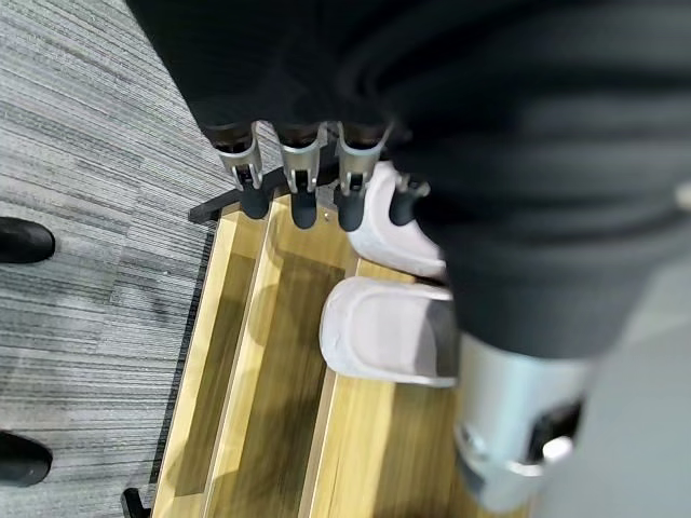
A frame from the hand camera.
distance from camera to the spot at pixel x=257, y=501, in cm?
The spot at pixel x=257, y=501 sits about 44.7 cm away.
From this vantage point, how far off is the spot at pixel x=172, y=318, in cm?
64.0 cm from the camera.
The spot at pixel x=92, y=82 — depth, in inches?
Estimated at 21.4 in.
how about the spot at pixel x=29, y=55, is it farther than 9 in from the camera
yes
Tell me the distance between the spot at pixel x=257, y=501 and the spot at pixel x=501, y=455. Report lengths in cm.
My estimate is 48.7 cm.
